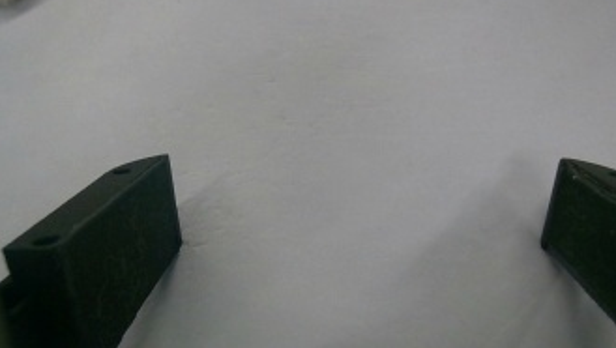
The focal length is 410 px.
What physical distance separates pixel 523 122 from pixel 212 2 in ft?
0.342

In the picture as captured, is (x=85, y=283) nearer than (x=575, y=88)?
Yes

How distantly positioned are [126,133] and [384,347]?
0.287 feet

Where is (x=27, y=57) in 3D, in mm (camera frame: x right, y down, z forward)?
(-84, -35, 128)

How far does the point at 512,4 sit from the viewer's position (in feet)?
0.438

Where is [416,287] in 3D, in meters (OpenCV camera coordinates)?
(0.026, 0.027, 0.094)

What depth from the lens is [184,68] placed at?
0.125m

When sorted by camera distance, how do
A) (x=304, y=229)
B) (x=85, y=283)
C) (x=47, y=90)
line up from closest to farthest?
(x=85, y=283) < (x=304, y=229) < (x=47, y=90)

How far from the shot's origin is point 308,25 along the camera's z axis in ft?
0.430

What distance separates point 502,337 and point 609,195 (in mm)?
40

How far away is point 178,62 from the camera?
126 mm

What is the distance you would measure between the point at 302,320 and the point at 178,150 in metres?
0.056

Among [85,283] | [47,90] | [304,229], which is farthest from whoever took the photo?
[47,90]

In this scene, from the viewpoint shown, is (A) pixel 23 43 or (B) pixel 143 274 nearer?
(B) pixel 143 274

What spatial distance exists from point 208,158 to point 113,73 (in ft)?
0.137

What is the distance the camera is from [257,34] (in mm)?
130

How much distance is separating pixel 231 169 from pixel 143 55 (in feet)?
0.160

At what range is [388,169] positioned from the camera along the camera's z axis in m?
0.108

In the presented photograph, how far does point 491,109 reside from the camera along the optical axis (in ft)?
0.381

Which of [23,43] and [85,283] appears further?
[23,43]

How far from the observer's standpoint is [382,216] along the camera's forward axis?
0.336 ft

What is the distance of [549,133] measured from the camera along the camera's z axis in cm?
11.2

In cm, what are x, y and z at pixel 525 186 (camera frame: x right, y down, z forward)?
(5.8, 0.3, 10.5)
